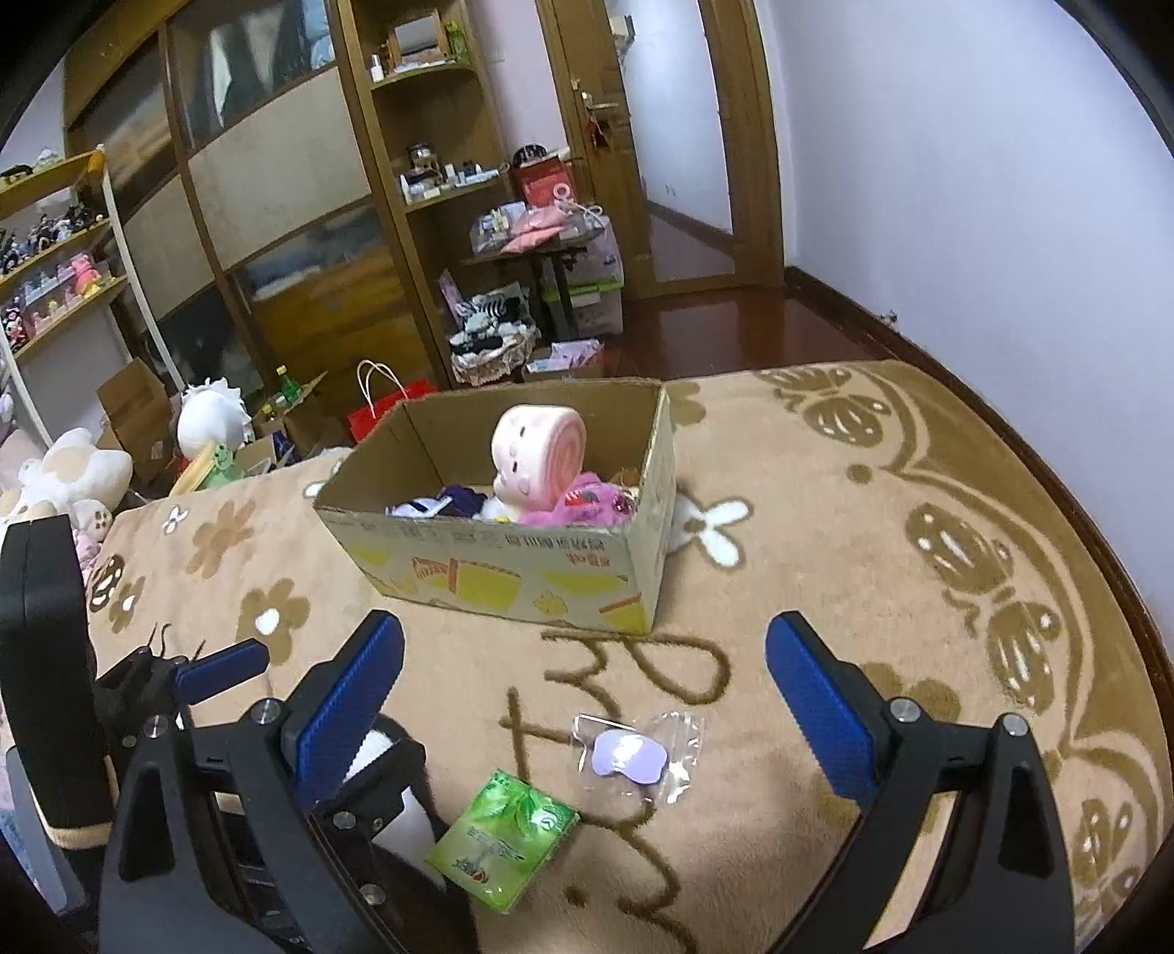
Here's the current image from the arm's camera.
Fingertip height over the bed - 162 mm
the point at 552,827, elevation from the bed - 27 mm
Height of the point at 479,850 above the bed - 36 mm
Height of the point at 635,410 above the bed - 82 mm
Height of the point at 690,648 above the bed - 0 mm
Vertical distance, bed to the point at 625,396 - 93 mm
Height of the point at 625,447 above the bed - 49 mm
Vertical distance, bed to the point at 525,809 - 29 mm
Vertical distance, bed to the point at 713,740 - 0 mm
